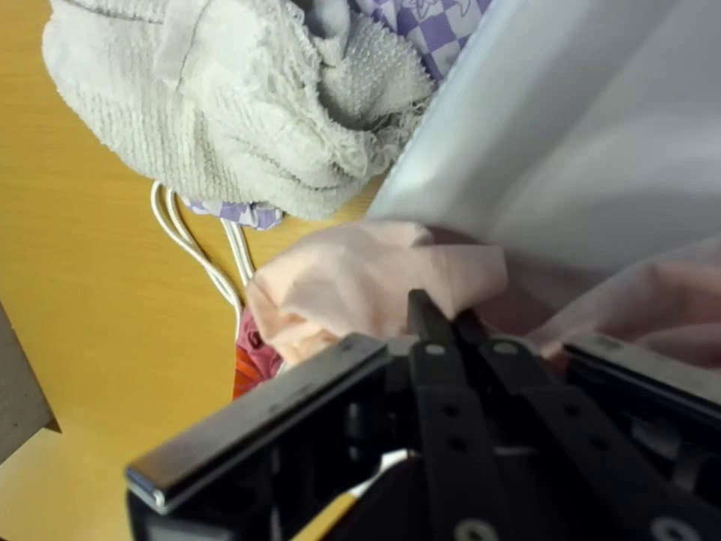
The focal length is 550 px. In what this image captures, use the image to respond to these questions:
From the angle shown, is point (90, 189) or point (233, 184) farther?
point (90, 189)

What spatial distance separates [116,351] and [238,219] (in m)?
0.302

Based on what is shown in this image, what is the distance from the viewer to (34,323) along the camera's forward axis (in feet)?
2.162

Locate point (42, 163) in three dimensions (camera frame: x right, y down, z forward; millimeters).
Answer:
(-299, -101, 511)

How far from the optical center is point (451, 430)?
0.300 feet

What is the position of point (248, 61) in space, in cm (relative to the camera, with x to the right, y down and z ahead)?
(-5.1, -9.5, 24.8)

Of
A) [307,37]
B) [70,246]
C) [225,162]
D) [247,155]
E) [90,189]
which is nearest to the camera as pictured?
[307,37]

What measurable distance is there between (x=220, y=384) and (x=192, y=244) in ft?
0.557

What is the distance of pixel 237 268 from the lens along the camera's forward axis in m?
0.482

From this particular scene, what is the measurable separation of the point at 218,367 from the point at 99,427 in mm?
282

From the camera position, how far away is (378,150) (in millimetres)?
264

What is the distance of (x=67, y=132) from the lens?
479 mm

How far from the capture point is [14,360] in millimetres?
698

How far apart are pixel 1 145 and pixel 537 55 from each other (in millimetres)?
536

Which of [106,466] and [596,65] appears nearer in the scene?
[596,65]

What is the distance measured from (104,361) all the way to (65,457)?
28.4 cm

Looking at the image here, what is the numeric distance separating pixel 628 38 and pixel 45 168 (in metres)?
0.513

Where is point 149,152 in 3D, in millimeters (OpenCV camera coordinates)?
(-131, -73, 338)

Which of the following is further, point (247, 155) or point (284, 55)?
point (247, 155)

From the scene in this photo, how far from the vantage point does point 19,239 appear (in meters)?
0.584

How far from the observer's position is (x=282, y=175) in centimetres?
29.8

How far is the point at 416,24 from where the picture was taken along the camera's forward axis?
262 millimetres

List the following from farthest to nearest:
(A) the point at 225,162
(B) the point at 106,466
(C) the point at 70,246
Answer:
1. (B) the point at 106,466
2. (C) the point at 70,246
3. (A) the point at 225,162
